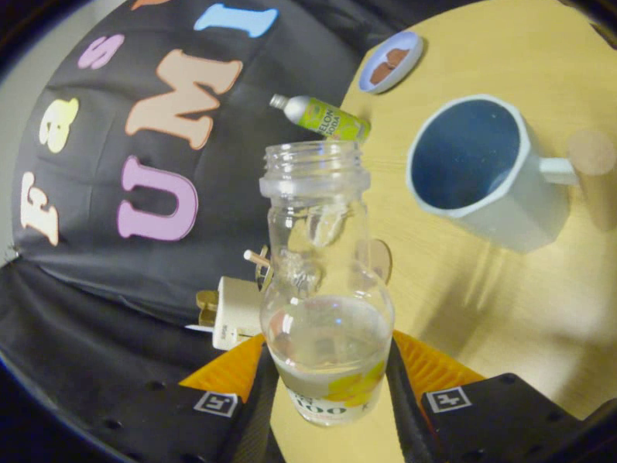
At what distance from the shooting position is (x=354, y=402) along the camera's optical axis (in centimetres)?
10.1

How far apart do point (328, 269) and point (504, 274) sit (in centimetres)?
16.0

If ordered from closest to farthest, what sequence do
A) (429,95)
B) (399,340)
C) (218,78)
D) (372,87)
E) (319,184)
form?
(319,184) → (399,340) → (429,95) → (372,87) → (218,78)

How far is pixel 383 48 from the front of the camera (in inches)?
16.61

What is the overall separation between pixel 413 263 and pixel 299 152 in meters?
0.217

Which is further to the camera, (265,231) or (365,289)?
(265,231)

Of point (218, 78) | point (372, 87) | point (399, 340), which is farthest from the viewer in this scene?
point (218, 78)

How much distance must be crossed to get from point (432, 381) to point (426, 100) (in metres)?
0.388

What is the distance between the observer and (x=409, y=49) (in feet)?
1.026

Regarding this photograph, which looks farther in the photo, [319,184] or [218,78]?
[218,78]

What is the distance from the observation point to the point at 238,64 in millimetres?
607

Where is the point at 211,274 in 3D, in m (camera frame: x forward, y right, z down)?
(0.857, -0.351, 0.174)

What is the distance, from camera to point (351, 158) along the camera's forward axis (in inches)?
3.35

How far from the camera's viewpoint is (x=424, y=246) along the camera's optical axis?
0.245 m

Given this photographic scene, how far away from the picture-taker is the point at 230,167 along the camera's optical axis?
738 mm

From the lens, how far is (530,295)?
0.127 meters

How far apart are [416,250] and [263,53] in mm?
804

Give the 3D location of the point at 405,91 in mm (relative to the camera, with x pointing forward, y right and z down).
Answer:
(357, 160, -283)

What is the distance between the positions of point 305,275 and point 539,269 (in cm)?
17.2

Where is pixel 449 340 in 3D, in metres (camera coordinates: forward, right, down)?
(0.180, 0.122, 0.111)

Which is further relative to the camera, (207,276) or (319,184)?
(207,276)

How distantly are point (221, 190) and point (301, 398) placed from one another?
0.750 metres

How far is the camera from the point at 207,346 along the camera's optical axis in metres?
0.774
